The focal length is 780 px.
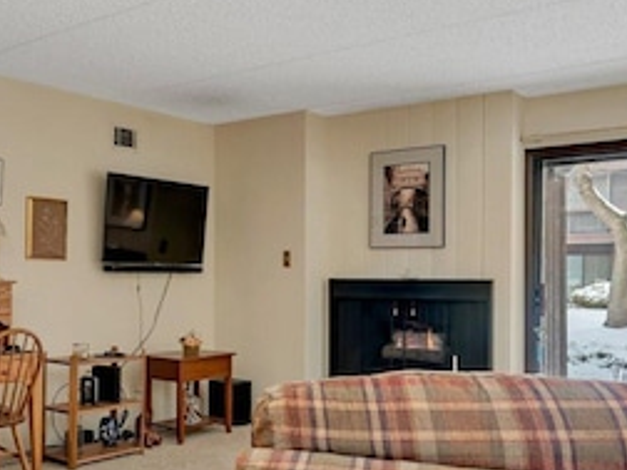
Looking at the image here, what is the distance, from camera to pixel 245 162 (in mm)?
6160

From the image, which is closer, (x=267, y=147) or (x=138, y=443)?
(x=138, y=443)

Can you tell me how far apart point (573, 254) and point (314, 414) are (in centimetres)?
451

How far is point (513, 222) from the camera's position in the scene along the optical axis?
5481mm

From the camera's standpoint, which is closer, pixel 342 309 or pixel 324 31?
pixel 324 31

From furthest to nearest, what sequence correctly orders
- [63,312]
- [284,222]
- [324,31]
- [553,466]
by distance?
[284,222], [63,312], [324,31], [553,466]

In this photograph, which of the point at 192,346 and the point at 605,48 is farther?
the point at 192,346

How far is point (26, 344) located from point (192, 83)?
1.97m

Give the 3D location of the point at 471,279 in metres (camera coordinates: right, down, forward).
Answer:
(1.04, 0.32, 5.58)

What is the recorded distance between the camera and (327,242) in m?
6.09

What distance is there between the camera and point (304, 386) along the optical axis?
1.50 m

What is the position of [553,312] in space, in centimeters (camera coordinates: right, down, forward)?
(158, 54, 563)

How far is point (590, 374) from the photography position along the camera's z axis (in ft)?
17.8

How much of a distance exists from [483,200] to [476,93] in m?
0.72

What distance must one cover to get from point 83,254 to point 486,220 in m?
2.75

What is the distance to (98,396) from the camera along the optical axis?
16.2 ft

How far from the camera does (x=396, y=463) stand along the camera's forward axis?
1.37m

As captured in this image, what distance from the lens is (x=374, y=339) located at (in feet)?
19.4

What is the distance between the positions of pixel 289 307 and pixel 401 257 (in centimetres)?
89

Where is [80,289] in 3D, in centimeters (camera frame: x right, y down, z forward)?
(-159, 37, 511)

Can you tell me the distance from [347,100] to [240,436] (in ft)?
8.27

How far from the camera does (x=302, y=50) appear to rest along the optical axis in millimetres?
4407

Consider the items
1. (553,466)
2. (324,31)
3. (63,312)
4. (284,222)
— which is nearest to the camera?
(553,466)
